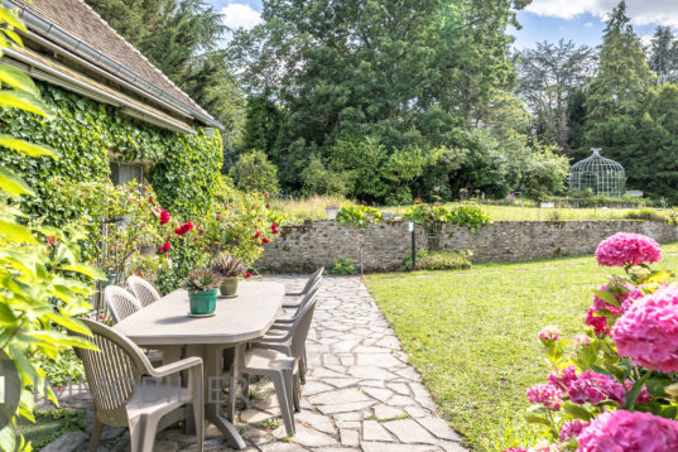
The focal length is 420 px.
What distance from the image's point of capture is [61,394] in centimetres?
405

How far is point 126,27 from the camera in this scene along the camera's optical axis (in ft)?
51.3

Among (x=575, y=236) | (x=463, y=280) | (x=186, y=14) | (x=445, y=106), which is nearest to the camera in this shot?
(x=463, y=280)

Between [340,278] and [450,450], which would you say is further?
[340,278]

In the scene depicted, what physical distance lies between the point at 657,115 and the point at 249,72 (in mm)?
27285

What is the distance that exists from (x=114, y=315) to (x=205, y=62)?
71.4 ft

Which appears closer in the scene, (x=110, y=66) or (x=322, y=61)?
(x=110, y=66)

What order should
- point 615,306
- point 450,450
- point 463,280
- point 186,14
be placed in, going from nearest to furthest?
point 615,306, point 450,450, point 463,280, point 186,14

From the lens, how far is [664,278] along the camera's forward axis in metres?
1.83

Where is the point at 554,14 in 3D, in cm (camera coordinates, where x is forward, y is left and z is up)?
(3158, -1656, 1634)

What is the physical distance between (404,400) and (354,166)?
16425 mm

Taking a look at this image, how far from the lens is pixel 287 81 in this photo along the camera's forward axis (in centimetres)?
2305

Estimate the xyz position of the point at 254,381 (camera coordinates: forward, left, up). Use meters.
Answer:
(4.55, 0.88, -1.59)

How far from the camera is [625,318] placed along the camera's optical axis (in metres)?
1.06

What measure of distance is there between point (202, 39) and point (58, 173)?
21939 mm

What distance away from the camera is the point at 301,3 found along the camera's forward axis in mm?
22367

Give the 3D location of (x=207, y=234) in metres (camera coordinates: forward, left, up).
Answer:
(6.36, 1.98, -0.10)

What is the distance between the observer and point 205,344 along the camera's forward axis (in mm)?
3154

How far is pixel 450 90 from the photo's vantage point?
75.3 feet

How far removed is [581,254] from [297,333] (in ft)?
41.5

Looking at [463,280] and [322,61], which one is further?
[322,61]

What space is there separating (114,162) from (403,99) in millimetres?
18332

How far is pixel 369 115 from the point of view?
71.9 ft
